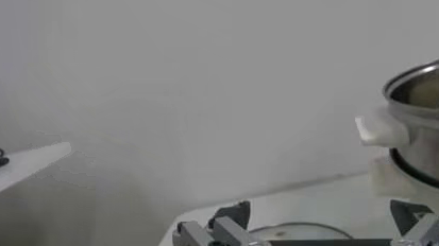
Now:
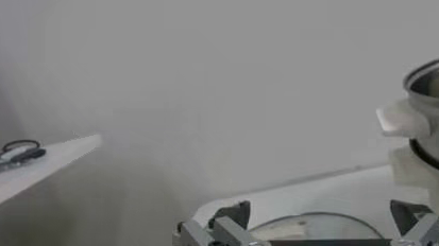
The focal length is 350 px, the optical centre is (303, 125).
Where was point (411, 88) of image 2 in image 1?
[391, 96]
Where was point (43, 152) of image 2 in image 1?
[5, 161]
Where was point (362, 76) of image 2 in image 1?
[344, 83]
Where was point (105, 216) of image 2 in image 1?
[77, 227]
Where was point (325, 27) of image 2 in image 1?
[306, 33]
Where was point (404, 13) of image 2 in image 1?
[385, 20]
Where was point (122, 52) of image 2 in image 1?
[96, 56]
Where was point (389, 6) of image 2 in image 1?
[371, 13]
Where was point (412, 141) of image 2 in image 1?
[392, 150]
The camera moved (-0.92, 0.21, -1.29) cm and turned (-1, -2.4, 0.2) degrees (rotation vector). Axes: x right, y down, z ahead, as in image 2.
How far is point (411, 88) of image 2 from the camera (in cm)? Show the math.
Match in image 1: (391, 96)
Lens distortion: small
With the camera's turn undone = (391, 96) rotated by (1, 2.4, -0.2) degrees = (407, 89)
Shift in x = 407 - 411 = -4 px, too small to triangulate
Depth: about 40.0 cm
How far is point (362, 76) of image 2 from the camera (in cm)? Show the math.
Match in image 1: (344, 83)
Lens distortion: small
With the camera's turn undone = (344, 83) rotated by (1, 2.4, -0.2) degrees = (359, 76)
Shift in x = 359 - 362 = -3 px, too small to triangulate
Depth: about 66.6 cm
